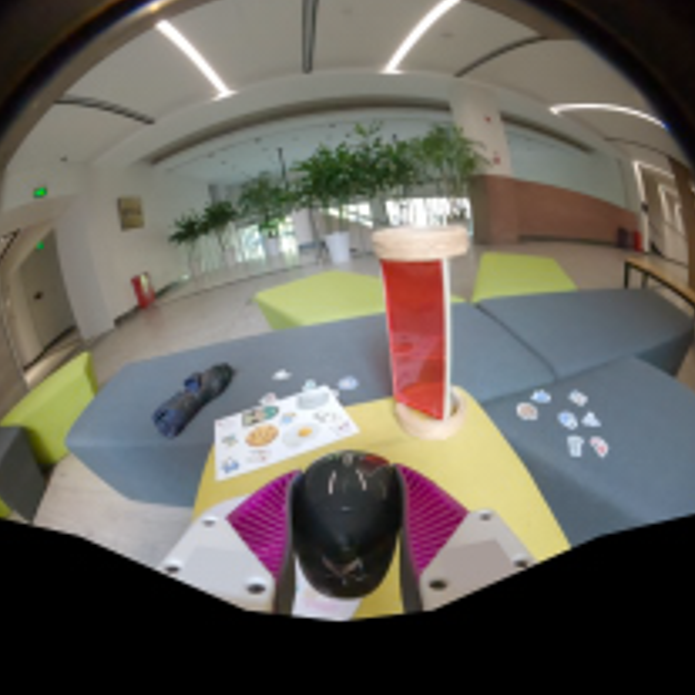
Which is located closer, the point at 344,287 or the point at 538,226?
the point at 344,287

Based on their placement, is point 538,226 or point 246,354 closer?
point 246,354

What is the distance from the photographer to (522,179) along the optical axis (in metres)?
3.90

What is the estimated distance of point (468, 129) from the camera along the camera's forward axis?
3176 millimetres

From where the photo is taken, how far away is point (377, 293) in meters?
1.08

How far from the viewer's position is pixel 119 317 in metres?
3.71

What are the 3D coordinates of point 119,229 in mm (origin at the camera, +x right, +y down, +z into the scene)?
(-3911, -2074, 3565)

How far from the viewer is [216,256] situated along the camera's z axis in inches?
227.70

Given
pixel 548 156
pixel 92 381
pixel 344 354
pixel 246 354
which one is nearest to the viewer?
pixel 344 354

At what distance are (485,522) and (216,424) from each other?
0.47 m

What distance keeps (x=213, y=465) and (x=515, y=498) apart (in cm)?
40.3

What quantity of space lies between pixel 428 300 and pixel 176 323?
3.38 metres

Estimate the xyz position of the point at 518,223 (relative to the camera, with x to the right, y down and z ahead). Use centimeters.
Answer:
(310.5, -226.0, 429.4)

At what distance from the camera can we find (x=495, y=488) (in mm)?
273

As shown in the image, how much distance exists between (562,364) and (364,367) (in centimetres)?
45.9

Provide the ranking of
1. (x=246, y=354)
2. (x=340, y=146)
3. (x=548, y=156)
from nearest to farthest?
(x=246, y=354)
(x=340, y=146)
(x=548, y=156)

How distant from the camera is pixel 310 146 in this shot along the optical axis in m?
5.13

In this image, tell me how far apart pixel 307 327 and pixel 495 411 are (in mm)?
615

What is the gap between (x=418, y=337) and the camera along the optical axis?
327mm

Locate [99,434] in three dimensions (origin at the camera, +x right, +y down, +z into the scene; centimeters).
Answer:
(-66.2, 22.9, 53.7)

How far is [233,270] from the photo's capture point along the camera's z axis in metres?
5.37

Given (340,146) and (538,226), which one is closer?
(340,146)

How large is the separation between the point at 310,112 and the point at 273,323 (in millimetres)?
5397
